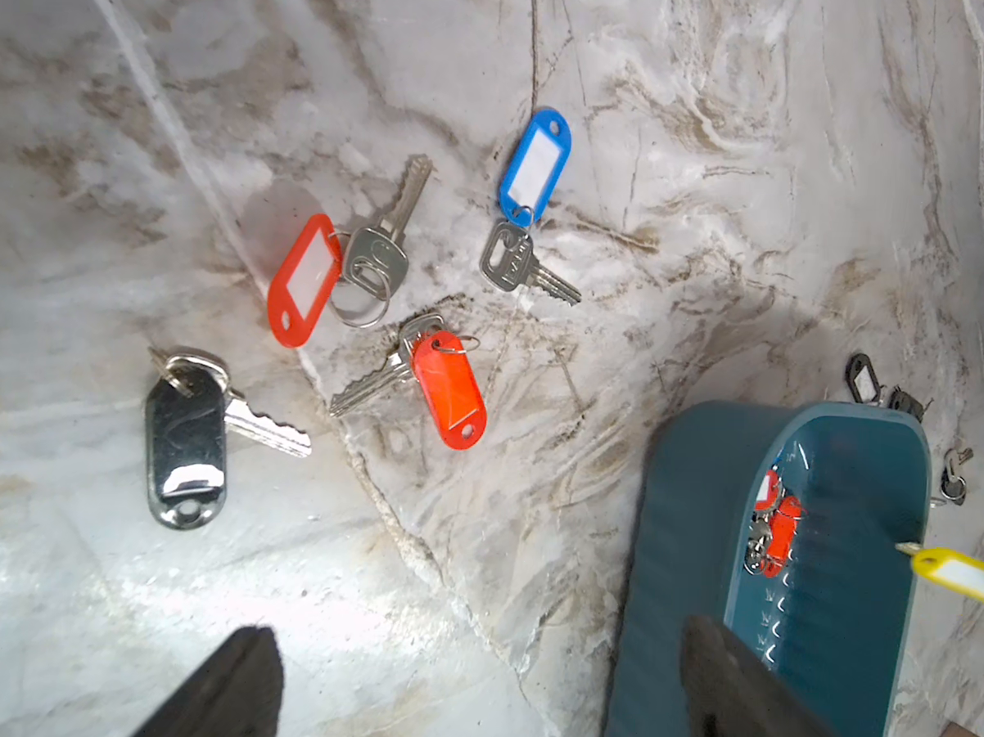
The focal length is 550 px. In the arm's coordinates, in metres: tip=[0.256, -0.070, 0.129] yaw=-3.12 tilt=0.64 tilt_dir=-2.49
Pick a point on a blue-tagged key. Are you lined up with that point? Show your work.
Blue-tagged key: at (548, 141)
Where the gripper would land if lowered vertically: (312, 460)
Gap right in the picture ≈ 0.097 m
Gap up in the picture ≈ 0.111 m
Picture right, in the arm's axes = (cos(yaw), sin(yaw)) = (cos(-3.12), sin(-3.12)) = (-1.000, -0.022)
Picture up, in the arm's axes = (-sin(yaw), cos(yaw)) = (0.022, -1.000)
Move = gap right · picture right + gap up · picture up = 0.097 · (-1.000, -0.022) + 0.111 · (0.022, -1.000) = (-0.095, -0.113) m
Goal = tip + move = (0.256, -0.070) + (-0.095, -0.113) = (0.161, -0.183) m
Length of the move = √((-0.095)² + (-0.113)²) = 0.148 m
Lined up (within 0.02 m)? 0.148 ≥ 0.02, so no
